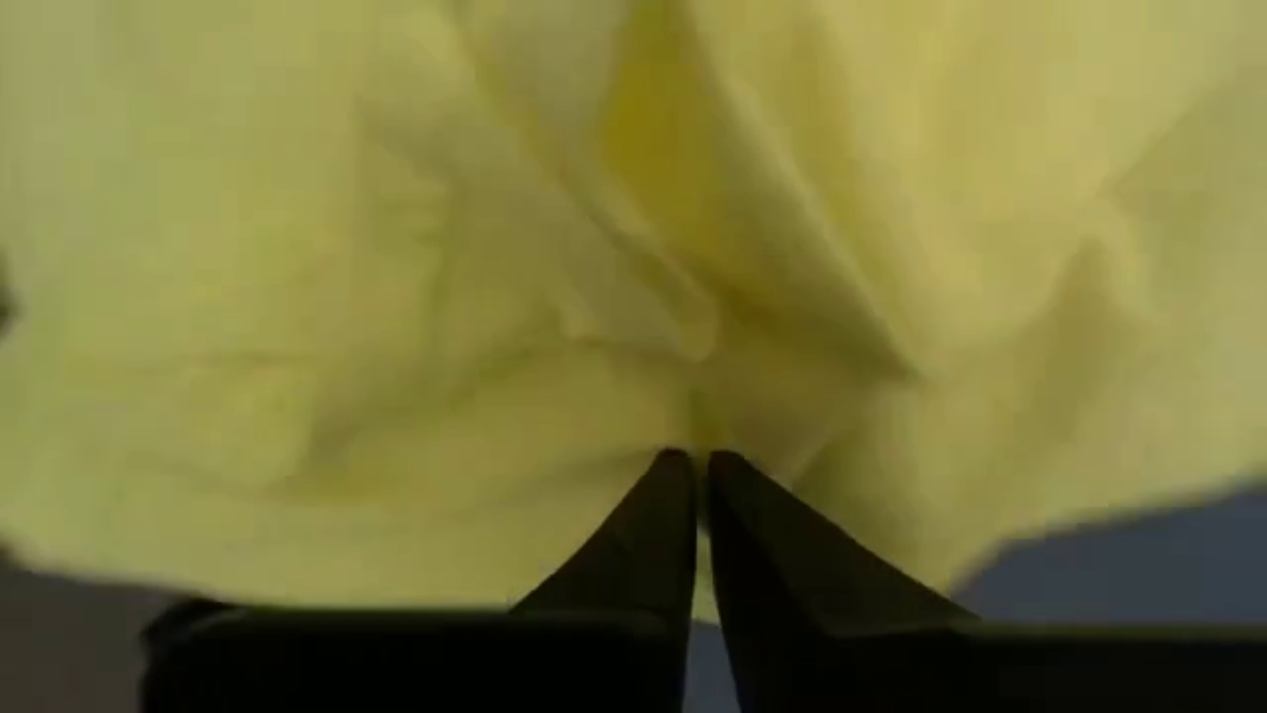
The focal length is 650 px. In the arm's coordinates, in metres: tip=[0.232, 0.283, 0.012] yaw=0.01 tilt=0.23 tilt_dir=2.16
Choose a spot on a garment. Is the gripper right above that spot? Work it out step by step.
Garment: pixel (446, 250)
Spot straight below the gripper: (701, 449)
Gap right in the image ≈ -0.048 m
Gap up in the image ≈ 0.036 m
Image right, in the arm's axes = (cos(yaw), sin(yaw)) = (cos(0.01), sin(0.01)) = (1.000, 0.010)
Image up, in the arm's axes = (-sin(yaw), cos(yaw)) = (-0.010, 1.000)
Move = gap right * image right + gap up * image up = -0.048 * (1.000, 0.010) + 0.036 * (-0.010, 1.000) = (-0.048, 0.036) m
Goal = tip + move = (0.232, 0.283) + (-0.048, 0.036) = (0.184, 0.319) m
Length of the move = sqrt((-0.048)^2 + 0.036^2) = 0.060 m
Lined up (within 0.02 m)? 0.060 >= 0.02, so no
